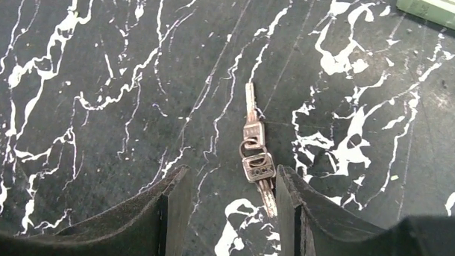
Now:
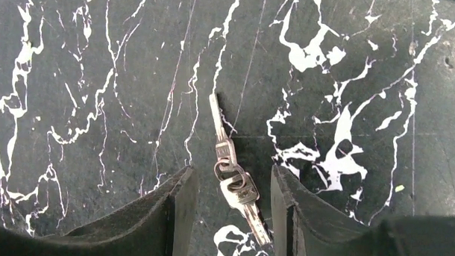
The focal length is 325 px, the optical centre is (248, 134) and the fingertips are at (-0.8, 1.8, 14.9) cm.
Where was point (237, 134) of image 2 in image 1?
[265, 119]
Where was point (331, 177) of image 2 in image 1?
[340, 163]
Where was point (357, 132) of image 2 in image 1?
[367, 129]
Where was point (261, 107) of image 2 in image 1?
[290, 99]
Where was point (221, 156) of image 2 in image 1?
[249, 135]
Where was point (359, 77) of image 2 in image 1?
[375, 85]
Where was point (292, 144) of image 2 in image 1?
[311, 133]
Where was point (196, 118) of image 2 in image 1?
[229, 101]
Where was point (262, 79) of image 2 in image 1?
[295, 76]
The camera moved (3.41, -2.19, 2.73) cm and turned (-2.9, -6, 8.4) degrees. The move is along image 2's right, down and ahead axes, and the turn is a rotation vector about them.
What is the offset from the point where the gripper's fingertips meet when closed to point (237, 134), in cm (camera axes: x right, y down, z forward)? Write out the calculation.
Same point in image 1: (265, 119)
Lens distortion: small
With the camera's turn undone = (265, 119) rotated by (2.9, 6, -8.4) degrees = (296, 97)
Disparity in x = 296 - 237 = 59 px
Pixels from centre = 296 - 248 = 48 px
Depth = (focal length · move right - pixels from centre · move ahead) / disparity = (325 · 3.41 - 48 · 2.73) / 59 = (1108.25 - 131.04) / 59 = 977.21 / 59 = 16.6 cm
Right of the camera = (x - centre x) · depth / focal length = (237 - 248) · 16.6 / 325 = -0.6 cm
Down from the camera = (y - centre y) · depth / focal length = (134 - 134) · 16.6 / 325 = 0.0 cm
Offset = (right, down, depth) - fingertips = (-0.6, 0.0, 16.6) - (-0.8, 1.8, 14.9) = (0.2, -1.8, 1.7) cm
Would the fingertips close on that exact spot? no
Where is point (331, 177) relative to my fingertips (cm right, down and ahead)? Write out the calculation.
Same point in image 1: (340, 163)
Lens distortion: small
With the camera's turn undone = (340, 163) rotated by (2.9, 6, -8.4) degrees = (380, 131)
Disparity in x = 380 - 331 = 49 px
Pixels from centre = 380 - 248 = 132 px
Depth = (focal length · move right - pixels from centre · move ahead) / disparity = (325 · 3.41 - 132 · 2.73) / 49 = (1108.25 - 360.36) / 49 = 747.89 / 49 = 15.3 cm
Right of the camera = (x - centre x) · depth / focal length = (331 - 248) · 15.3 / 325 = 3.9 cm
Down from the camera = (y - centre y) · depth / focal length = (177 - 134) · 15.3 / 325 = 2.0 cm
Offset = (right, down, depth) - fingertips = (3.9, 2.0, 15.3) - (-0.8, 1.8, 14.9) = (4.7, 0.2, 0.4) cm
Would the fingertips close on that exact spot? maybe
